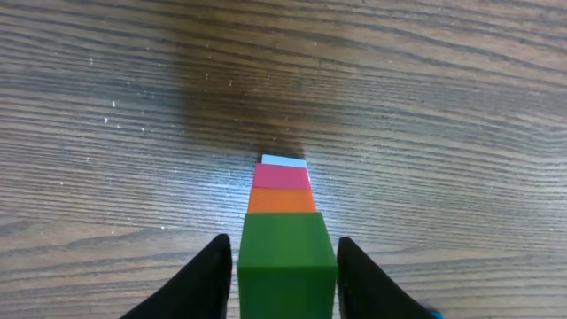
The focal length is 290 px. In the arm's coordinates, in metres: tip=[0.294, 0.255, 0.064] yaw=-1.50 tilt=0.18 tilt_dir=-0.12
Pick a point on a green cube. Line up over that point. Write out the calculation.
Green cube: pixel (286, 260)
Going straight down, the gripper lands at: (283, 251)
Offset right in the image ≈ 0.001 m
Offset up in the image ≈ 0.010 m, ignoring height (the point only appears below the landing spot because of the viewpoint)
Image right, in the arm's axes = (cos(yaw), sin(yaw)) = (cos(-1.50), sin(-1.50)) = (0.071, -0.997)
Image up, in the arm's axes = (-sin(yaw), cos(yaw)) = (0.997, 0.071)
Move = offset right * image right + offset up * image up = 0.001 * (0.071, -0.997) + 0.010 * (0.997, 0.071) = (0.010, 0.000) m
Goal = tip + move = (0.294, 0.255) + (0.010, 0.000) = (0.304, 0.255) m
Distance to move = sqrt(0.010^2 + 0.000^2) = 0.010 m
Lined up before moving (within 0.02 m)? 0.010 < 0.02, so yes
